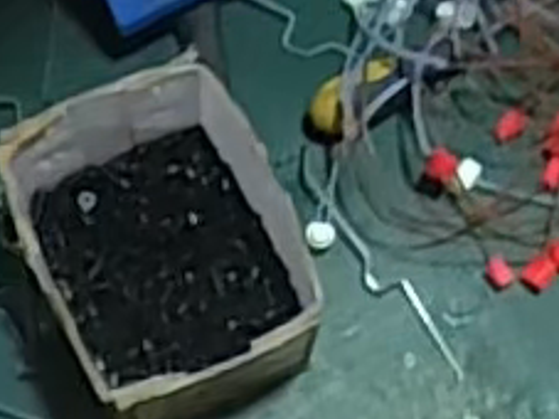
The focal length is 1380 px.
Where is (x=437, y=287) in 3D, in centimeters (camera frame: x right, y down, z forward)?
(8.0, 4.0, 71.4)

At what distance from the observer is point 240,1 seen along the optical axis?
76.2 centimetres

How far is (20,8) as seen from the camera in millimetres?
746

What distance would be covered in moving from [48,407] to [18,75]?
0.609 feet

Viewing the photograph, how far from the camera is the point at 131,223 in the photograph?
69.0 cm

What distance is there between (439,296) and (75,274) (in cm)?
18.6

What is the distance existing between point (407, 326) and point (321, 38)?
16.6 centimetres

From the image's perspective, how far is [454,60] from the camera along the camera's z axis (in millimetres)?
729

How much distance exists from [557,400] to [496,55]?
0.179 metres

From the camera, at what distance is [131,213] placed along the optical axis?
0.692 m

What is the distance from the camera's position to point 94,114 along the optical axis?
26.00 inches

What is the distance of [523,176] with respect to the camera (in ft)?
2.404

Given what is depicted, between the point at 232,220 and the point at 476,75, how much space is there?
157 mm

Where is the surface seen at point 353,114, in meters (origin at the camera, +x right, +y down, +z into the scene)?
(0.037, -0.048, 0.704)

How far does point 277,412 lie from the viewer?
2.263 feet

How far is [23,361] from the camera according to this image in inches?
27.14

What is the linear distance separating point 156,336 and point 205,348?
0.025 m

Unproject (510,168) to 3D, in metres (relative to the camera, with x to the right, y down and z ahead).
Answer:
(0.120, -0.021, 0.734)
